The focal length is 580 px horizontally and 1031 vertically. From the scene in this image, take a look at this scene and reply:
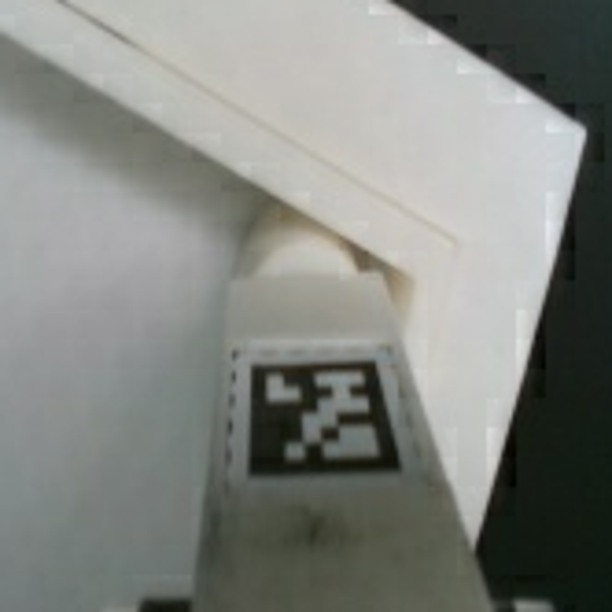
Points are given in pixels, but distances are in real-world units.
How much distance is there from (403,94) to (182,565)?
3.74 inches

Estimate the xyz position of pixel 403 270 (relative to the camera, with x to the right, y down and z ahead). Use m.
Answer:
(0.020, -0.004, 0.123)

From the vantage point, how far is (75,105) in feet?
0.454

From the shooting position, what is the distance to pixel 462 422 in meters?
0.129

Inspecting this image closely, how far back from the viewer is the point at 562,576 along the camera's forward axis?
170 millimetres

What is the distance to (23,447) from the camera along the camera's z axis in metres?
0.152

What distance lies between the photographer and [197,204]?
0.144 meters

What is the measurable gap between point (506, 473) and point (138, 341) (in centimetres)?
10.2

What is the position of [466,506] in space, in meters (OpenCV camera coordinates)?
(0.036, 0.026, 0.133)

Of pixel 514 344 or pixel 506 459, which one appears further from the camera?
pixel 506 459

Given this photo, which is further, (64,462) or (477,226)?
(64,462)

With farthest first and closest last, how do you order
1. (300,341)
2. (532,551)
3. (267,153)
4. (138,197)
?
(532,551) → (138,197) → (267,153) → (300,341)

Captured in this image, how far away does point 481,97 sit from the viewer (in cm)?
11.8

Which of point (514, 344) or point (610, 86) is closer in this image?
point (514, 344)

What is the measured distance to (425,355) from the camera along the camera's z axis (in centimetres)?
12.6

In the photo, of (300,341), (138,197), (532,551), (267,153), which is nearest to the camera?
(300,341)

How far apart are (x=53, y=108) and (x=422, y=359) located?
0.302ft

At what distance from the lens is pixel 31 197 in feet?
0.463

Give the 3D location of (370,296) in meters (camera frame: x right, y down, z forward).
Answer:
(0.013, -0.001, 0.115)

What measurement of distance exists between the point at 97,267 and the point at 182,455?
36 millimetres

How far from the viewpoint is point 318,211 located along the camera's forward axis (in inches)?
4.71

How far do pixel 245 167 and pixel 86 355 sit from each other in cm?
5.9
